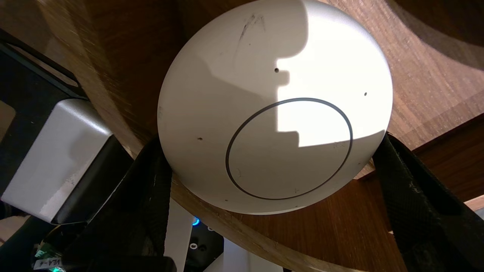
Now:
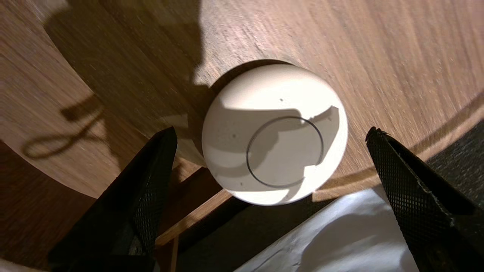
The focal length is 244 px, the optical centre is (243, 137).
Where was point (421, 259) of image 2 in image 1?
on the gripper
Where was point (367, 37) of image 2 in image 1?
out of view
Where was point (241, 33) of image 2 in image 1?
out of view
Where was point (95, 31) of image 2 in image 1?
out of view
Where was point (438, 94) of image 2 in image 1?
out of view
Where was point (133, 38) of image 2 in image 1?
out of view
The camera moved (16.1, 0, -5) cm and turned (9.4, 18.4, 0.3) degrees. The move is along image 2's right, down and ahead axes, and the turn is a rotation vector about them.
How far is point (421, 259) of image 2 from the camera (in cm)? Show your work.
In image 1: it moves with the camera, so can't triangulate
Estimated depth ≈ 7.7 cm
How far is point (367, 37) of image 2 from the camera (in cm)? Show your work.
In image 1: out of view, so can't triangulate
Estimated depth ≈ 18.4 cm
